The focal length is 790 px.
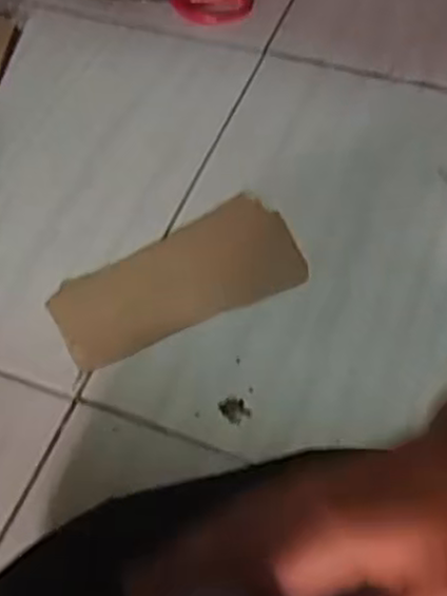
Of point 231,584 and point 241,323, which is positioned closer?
point 231,584

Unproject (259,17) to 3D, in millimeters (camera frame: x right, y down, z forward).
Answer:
(39, -298, 827)

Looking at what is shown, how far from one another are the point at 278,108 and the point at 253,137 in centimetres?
4.4

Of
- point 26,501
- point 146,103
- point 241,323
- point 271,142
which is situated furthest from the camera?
point 146,103

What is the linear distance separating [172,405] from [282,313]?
0.363 feet

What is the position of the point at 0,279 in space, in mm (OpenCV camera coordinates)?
(-189, -17, 671)

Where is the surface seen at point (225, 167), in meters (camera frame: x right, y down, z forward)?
(0.001, -0.112, 0.674)

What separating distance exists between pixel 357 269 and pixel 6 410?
0.957 feet

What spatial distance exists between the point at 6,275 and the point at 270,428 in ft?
0.87

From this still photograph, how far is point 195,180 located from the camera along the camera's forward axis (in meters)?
0.68

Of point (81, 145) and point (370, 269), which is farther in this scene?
point (81, 145)

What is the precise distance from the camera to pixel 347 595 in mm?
326

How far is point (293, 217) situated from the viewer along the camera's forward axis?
664mm

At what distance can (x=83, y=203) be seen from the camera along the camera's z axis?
70.4cm

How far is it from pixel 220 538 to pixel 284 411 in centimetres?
22.2

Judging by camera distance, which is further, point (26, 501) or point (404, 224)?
point (404, 224)

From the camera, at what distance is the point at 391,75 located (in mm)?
766

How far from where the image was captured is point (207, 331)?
0.62 metres

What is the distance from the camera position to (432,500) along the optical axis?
34.3 cm

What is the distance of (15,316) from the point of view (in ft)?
2.13

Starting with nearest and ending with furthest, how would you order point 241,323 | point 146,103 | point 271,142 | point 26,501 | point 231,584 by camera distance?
point 231,584
point 26,501
point 241,323
point 271,142
point 146,103

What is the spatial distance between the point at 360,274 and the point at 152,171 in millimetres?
220

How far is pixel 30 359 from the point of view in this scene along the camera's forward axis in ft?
2.04
